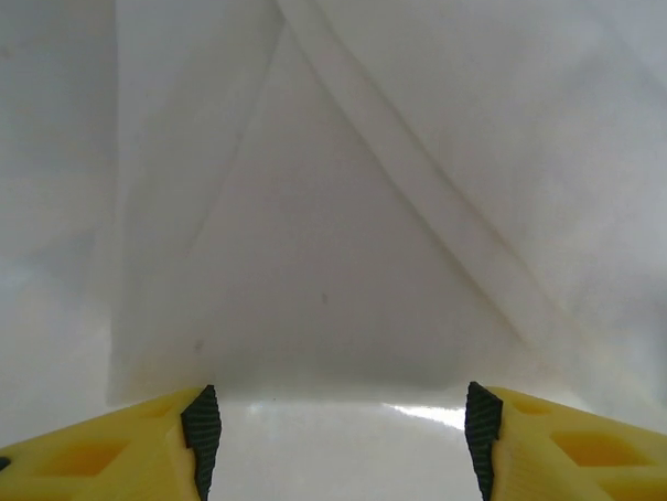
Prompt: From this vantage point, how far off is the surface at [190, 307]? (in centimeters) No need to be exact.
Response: 12 cm

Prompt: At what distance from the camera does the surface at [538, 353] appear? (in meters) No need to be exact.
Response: 0.12 m

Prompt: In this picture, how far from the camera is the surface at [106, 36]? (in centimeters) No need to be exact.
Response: 10 cm

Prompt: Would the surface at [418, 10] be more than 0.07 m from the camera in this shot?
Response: Yep

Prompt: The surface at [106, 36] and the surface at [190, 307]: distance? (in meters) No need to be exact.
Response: 0.07 m

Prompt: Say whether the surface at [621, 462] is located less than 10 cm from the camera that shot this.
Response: Yep

